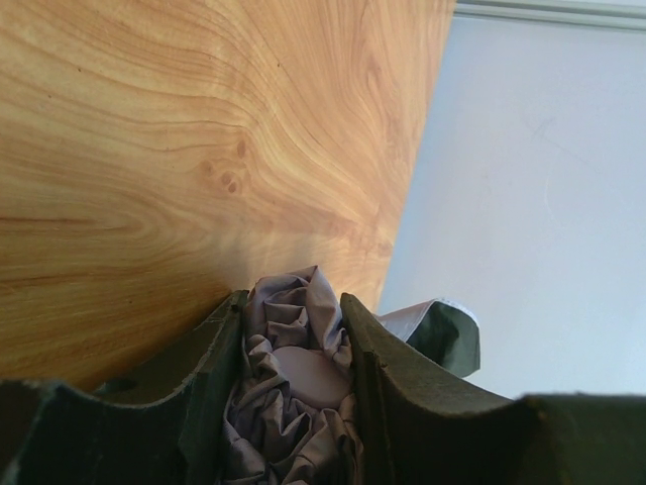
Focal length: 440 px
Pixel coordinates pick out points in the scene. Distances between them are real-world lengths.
Distance (the point at x=243, y=374, the point at x=146, y=302):
35 millimetres
the point at x=551, y=251 range from camera:
785 millimetres
depth to the point at x=142, y=329:
97 millimetres
the point at x=564, y=167 observed depth:
784 millimetres
the point at x=50, y=346-the point at x=146, y=302 closer to camera:
the point at x=50, y=346
lens-to-point at x=201, y=263 distance:
118 millimetres
dist the point at x=50, y=346 to the point at x=142, y=329:
26 millimetres
Euclidean distance the point at x=201, y=263 to the point at x=551, y=251:
794 millimetres
